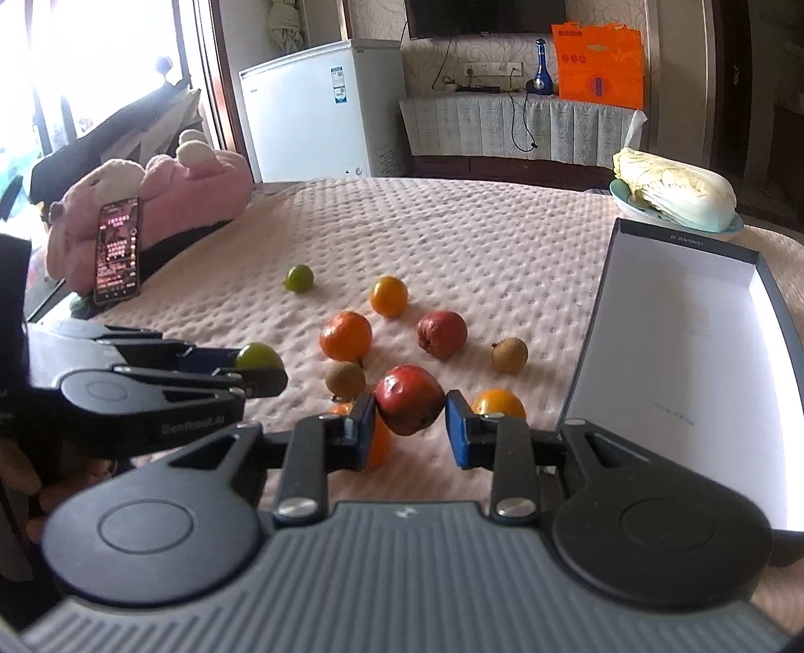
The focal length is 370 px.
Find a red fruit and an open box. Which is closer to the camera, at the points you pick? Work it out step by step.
Red fruit: at (410, 399), depth ≈ 13.8 cm
Open box: at (693, 381), depth ≈ 20.5 cm
Comparison: 13.8 < 20.5
Closer to the camera: red fruit
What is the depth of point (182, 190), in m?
0.479
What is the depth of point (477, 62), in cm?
182.2
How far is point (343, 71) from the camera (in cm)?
155.8
